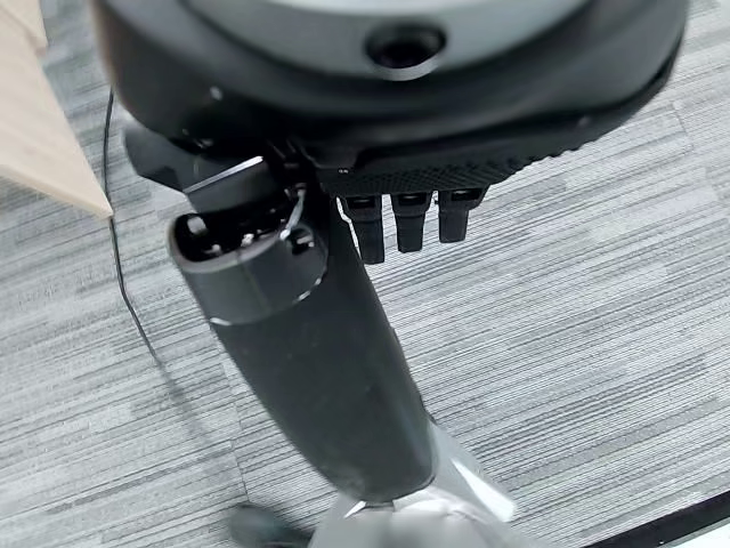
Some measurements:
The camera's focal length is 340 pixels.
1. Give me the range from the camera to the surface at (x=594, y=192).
59.7 cm.
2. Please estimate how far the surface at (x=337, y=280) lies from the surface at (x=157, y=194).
67.6 cm.
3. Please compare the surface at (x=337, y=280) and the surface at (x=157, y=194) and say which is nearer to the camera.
The surface at (x=337, y=280).
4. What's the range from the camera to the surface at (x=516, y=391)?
57.8 cm.
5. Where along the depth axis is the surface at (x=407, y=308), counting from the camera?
59.0 cm.
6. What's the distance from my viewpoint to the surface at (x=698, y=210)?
58.9 cm.
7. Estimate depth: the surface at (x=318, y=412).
7.8 cm.
